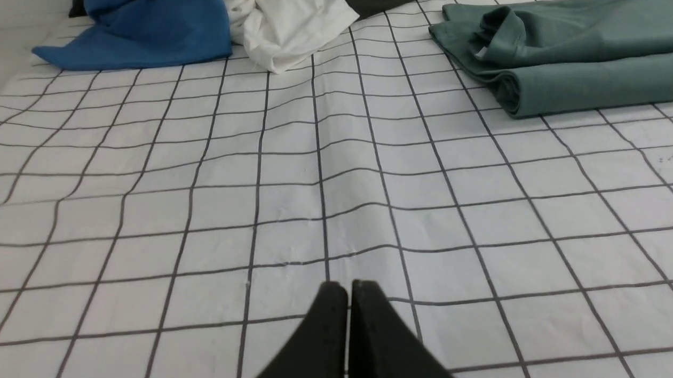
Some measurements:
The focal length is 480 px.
How much distance separates the camera from the spot at pixel (617,87) (cm)? Number only.
38.9
How much distance separates the camera from the spot at pixel (180,312) (cm)? Number only.
27.5
How much distance separates the camera from the spot at pixel (218,90) (cm)? Number only.
48.4
How much distance separates the camera from the spot at pixel (104,286) (cm)? Number only.
29.5
How much distance separates the camera from the spot at pixel (135,234) (cm)? Number only.
32.8
How much distance separates the camera from the spot at pixel (131,114) (cm)? Number only.
46.1
please estimate depth for the spot at pixel (285,311)
[cm] Number only.
27.0
Any idea how far the spot at pixel (617,87) is from the spot at pixel (218,90) (cm)? Number only.
35.6
